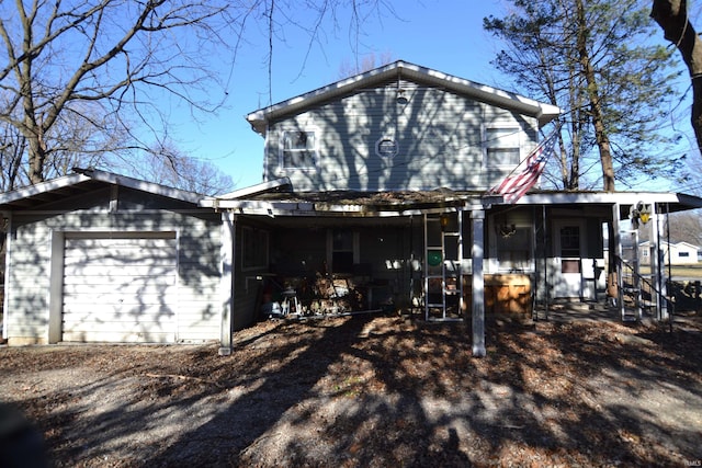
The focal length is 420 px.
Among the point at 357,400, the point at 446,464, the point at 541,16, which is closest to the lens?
the point at 446,464

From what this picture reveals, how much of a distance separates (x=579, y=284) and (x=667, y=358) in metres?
5.00

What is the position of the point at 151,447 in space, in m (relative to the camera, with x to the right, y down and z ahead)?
(-1.99, 2.14, 4.20)

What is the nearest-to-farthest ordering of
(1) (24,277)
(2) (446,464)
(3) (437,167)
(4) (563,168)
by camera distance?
(2) (446,464) → (1) (24,277) → (3) (437,167) → (4) (563,168)

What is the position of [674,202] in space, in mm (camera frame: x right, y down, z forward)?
(7123, -701, 9234)

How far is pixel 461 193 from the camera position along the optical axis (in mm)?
10695

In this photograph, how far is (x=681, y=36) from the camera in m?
6.00

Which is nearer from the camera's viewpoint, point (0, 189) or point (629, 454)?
point (629, 454)

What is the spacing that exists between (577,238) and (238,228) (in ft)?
30.2

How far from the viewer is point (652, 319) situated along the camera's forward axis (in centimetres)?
896

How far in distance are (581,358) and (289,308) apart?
7.06 m

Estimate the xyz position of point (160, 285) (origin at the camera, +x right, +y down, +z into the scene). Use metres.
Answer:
(-4.14, 1.12, 9.12)

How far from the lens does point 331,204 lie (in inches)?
305

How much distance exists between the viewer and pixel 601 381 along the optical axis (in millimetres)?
5855

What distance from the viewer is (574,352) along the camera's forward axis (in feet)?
23.6

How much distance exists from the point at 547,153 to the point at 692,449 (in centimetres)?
503

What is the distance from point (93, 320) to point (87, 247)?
162cm

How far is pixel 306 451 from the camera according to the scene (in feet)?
13.4

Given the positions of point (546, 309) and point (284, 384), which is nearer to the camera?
point (284, 384)

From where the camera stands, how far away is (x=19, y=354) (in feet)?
26.7

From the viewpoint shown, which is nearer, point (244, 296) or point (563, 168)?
point (244, 296)

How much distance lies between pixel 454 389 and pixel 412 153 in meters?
7.57

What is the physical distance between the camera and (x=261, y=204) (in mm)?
7738
